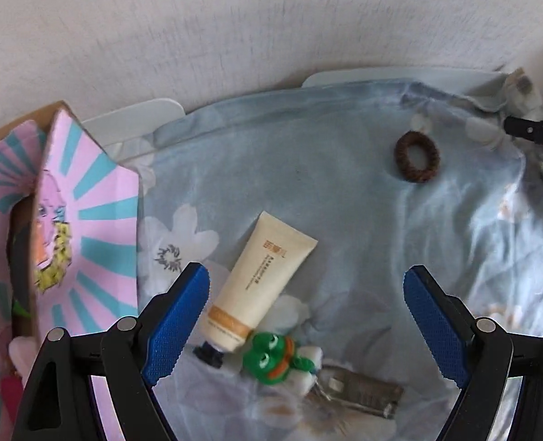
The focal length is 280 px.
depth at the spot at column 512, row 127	16.8 cm
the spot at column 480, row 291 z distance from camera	20.3 cm
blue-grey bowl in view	no
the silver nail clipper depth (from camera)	17.7 cm
